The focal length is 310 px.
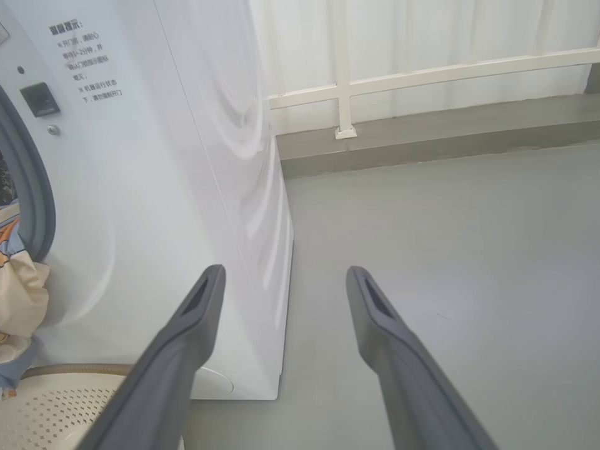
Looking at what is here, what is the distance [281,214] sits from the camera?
592 mm

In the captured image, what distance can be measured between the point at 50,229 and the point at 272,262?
0.290 meters

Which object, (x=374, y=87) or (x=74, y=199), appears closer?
(x=74, y=199)

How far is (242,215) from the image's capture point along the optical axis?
34.1cm

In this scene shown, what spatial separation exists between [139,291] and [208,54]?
0.237 metres

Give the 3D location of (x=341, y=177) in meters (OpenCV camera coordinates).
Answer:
(0.124, -0.142, 0.931)

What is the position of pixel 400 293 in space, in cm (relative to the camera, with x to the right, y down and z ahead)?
(18.5, 12.6, 57.8)

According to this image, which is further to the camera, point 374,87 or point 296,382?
point 374,87

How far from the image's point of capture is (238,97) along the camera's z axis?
0.356 meters

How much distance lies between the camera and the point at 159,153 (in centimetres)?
20.4

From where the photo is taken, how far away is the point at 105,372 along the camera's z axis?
0.387 m

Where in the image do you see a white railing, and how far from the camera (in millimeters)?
(440, 73), 838 millimeters

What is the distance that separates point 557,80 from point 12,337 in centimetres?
135.3

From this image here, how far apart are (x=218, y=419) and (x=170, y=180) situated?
1.334 ft

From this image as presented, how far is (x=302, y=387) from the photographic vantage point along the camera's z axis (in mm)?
470

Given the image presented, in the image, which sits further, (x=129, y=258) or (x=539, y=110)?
(x=539, y=110)

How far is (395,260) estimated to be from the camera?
641mm

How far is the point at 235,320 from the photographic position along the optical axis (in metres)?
0.313
